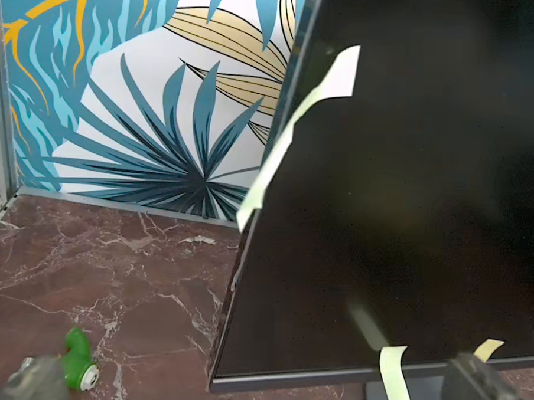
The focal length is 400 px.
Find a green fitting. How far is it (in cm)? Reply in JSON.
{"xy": [78, 367], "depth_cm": 39.9}
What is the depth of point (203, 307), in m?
0.52
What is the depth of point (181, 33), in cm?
54.4
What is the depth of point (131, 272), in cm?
53.7
